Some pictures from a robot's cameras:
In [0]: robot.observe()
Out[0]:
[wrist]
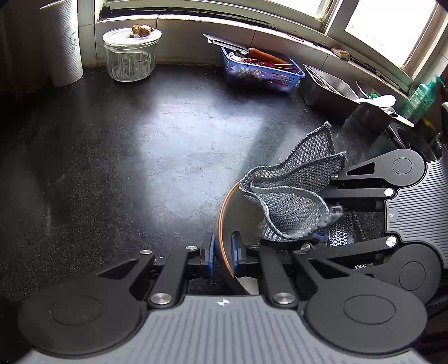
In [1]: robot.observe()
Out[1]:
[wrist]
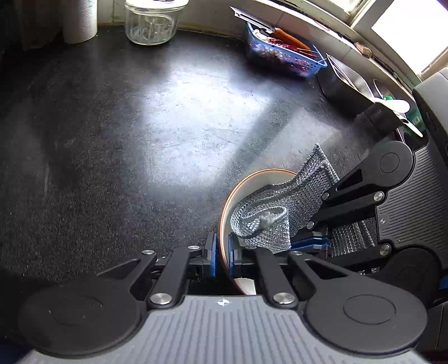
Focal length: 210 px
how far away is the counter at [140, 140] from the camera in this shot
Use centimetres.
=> 21.0
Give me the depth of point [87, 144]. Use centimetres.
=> 18.8
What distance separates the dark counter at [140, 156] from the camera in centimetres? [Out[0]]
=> 23.4
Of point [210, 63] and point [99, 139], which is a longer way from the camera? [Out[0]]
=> point [210, 63]
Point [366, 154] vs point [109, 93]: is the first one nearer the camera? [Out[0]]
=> no
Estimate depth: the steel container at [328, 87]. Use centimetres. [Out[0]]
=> 34.4
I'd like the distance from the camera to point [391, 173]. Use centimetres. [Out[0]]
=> 11.9
